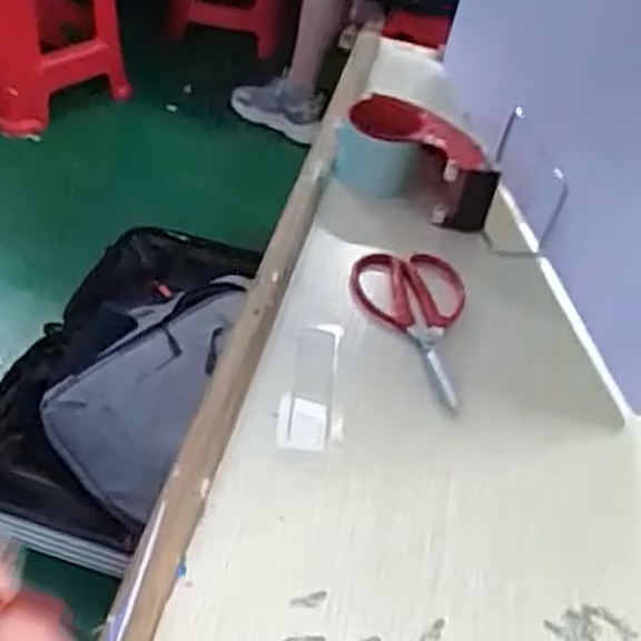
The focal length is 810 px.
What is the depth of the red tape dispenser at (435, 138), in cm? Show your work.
Edge pixels: (367, 95), (483, 229)
Physical size ≈ 17.5 cm
Apparent size = √((483 − 367)² + (229 − 95)²) = 177 px
Distance from the camera = focal length × physical size ÷ apparent size = 810 × 17.5 ÷ 177 = 80.1 cm
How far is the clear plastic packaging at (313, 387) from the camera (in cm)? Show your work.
Edge pixels: (316, 326), (300, 451)
Physical size ≈ 9.7 cm
Apparent size = √((316 − 300)² + (451 − 326)²) = 126 px
Distance from the camera = focal length × physical size ÷ apparent size = 810 × 9.7 ÷ 126 = 62.4 cm
